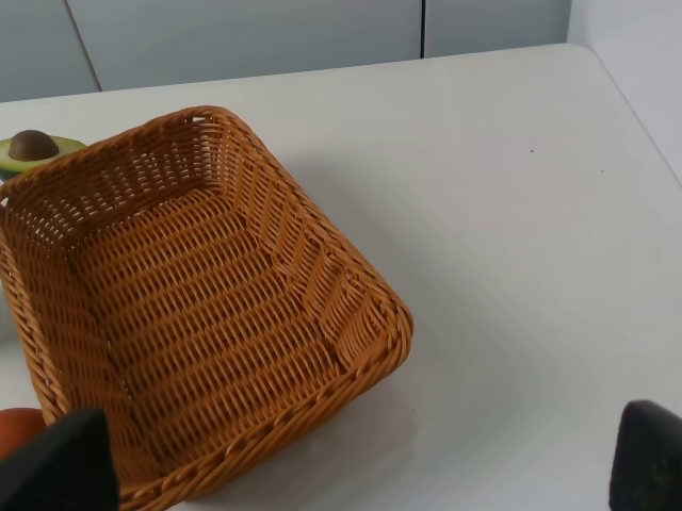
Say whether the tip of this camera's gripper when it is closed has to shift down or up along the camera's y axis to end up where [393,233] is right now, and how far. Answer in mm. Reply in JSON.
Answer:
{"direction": "up", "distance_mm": 52}

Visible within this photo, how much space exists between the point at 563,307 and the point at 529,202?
0.363 ft

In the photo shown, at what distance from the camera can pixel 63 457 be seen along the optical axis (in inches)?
3.91

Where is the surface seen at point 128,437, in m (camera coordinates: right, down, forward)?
(-0.126, 0.106, 0.387)

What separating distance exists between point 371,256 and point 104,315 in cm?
20.2

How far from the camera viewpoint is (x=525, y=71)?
2.185 ft

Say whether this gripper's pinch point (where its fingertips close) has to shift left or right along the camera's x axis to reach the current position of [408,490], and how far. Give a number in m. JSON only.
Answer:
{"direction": "right", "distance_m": 0.036}

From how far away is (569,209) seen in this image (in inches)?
20.70

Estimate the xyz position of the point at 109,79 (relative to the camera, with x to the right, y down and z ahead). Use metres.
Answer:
(-0.298, -0.235, 0.841)

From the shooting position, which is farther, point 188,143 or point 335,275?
point 188,143

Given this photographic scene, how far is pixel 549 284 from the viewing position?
1.553ft

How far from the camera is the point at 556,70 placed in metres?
0.66

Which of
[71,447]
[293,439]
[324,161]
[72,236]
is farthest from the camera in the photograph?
[324,161]

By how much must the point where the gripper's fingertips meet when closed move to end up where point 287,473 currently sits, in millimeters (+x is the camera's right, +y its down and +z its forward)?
(-36, 98, 268)

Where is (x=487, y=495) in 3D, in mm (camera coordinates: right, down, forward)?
(85, 136, 372)

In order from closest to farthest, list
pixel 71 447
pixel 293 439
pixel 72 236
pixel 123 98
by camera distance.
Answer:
pixel 71 447
pixel 293 439
pixel 72 236
pixel 123 98

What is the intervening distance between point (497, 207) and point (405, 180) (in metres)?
0.08

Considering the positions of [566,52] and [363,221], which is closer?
[363,221]

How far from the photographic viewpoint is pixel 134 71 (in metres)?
0.83

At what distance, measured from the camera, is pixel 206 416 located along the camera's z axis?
0.40m

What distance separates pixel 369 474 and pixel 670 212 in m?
0.33

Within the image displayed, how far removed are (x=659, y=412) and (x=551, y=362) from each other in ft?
1.09

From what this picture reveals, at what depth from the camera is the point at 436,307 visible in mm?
466

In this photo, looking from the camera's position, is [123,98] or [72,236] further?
[123,98]

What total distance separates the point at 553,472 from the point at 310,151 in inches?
13.76

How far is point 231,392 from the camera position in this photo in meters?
0.41

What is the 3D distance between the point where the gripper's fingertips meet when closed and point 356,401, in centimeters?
30.3
